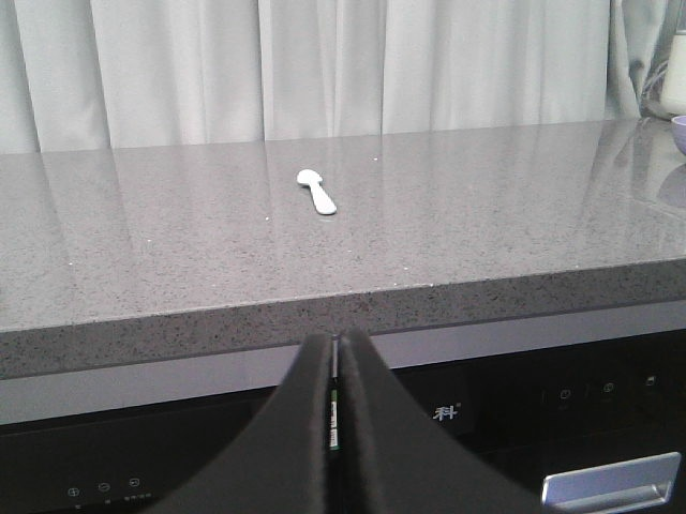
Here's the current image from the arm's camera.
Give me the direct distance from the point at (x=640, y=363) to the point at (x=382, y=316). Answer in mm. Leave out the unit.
282

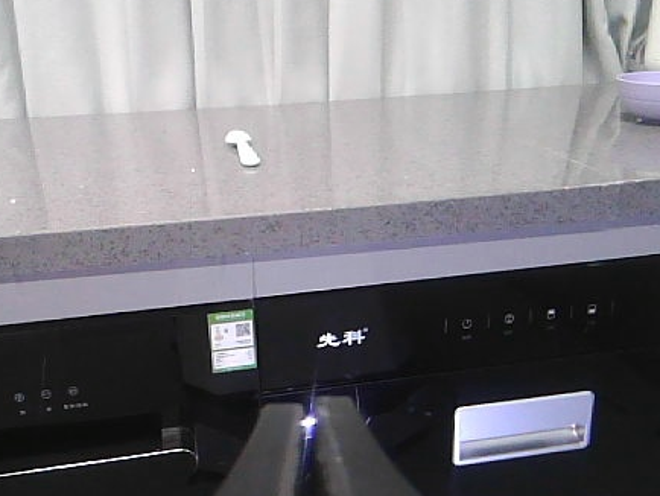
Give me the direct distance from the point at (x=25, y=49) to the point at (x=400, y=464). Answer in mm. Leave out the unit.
861

